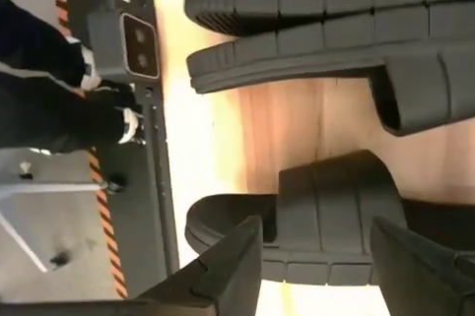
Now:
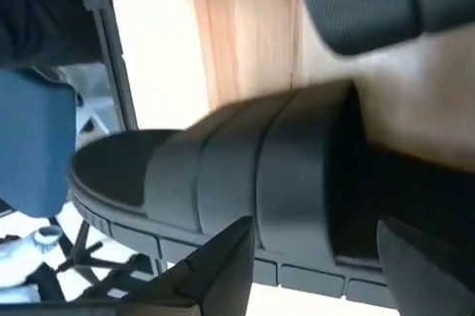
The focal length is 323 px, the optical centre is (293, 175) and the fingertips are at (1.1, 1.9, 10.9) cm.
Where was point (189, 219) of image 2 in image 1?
[315, 246]
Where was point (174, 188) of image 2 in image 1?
[304, 225]
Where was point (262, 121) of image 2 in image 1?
[343, 179]
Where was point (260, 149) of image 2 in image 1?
[358, 194]
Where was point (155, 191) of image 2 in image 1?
[288, 229]
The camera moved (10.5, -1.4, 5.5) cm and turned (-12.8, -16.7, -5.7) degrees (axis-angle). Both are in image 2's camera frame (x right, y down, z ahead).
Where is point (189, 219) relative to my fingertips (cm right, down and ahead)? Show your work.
In image 1: (315, 246)
Lens distortion: small
With the camera's turn undone = (315, 246) rotated by (12.8, 16.7, 5.7) degrees = (409, 181)
Shift in x = 409 − 189 = 220 px
Pixels from centre = 409 − 293 = 116 px
Depth = (focal length × move right − pixels from centre × move ahead) ÷ shift = (323 × 10.5 − 116 × 5.5) ÷ 220 = (3391.5 − 638) ÷ 220 = 2753.5 ÷ 220 = 12.5 cm
Right of the camera = (x − centre x) × depth ÷ focal length = (189 − 293) × 12.5 ÷ 323 = -4.0 cm
Down from the camera = (y − centre y) × depth ÷ focal length = (219 − 175) × 12.5 ÷ 323 = 1.7 cm
From the fingertips = (right, down, depth) − fingertips = (-4.0, 1.7, 12.5) − (1.1, 1.9, 10.9) = (-5.1, -0.2, 1.6) cm
Between the fingers? no
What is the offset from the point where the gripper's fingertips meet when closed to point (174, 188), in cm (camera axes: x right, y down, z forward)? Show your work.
In image 1: (304, 225)
Lens distortion: small
With the camera's turn undone = (304, 225) rotated by (12.8, 16.7, 5.7) degrees = (400, 158)
Shift in x = 400 − 174 = 226 px
Pixels from centre = 400 − 293 = 107 px
Depth = (focal length × move right − pixels from centre × move ahead) ÷ shift = (323 × 10.5 − 107 × 5.5) ÷ 226 = (3391.5 − 588.5) ÷ 226 = 2803 ÷ 226 = 12.4 cm
Right of the camera = (x − centre x) × depth ÷ focal length = (174 − 293) × 12.4 ÷ 323 = -4.6 cm
Down from the camera = (y − centre y) × depth ÷ focal length = (188 − 175) × 12.4 ÷ 323 = 0.5 cm
From the fingertips = (right, down, depth) − fingertips = (-4.6, 0.5, 12.4) − (1.1, 1.9, 10.9) = (-5.7, -1.4, 1.5) cm
Between the fingers? no
